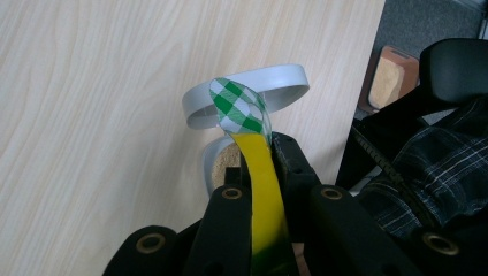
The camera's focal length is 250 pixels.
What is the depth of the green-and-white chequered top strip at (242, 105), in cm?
9.4
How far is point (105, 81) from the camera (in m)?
0.279
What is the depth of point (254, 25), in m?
0.311
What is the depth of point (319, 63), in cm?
32.3
